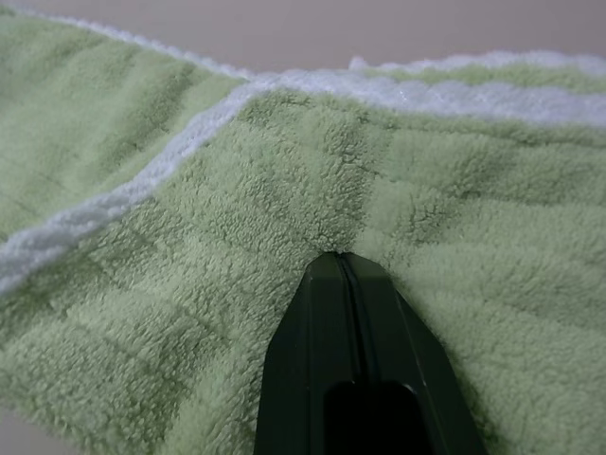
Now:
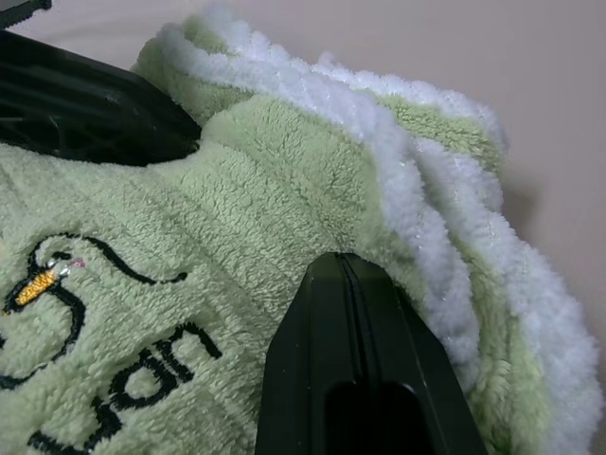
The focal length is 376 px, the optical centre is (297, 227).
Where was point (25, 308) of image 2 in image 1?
out of view
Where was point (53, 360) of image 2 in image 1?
out of view
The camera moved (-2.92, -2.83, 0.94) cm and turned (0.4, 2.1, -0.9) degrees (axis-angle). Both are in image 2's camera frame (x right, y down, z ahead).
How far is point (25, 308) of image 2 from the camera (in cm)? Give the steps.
Same point in image 1: out of view, so can't triangulate
Depth by eye ≈ 6.8 cm
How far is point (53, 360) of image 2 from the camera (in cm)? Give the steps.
Same point in image 1: out of view, so can't triangulate
Depth by eye ≈ 6.5 cm
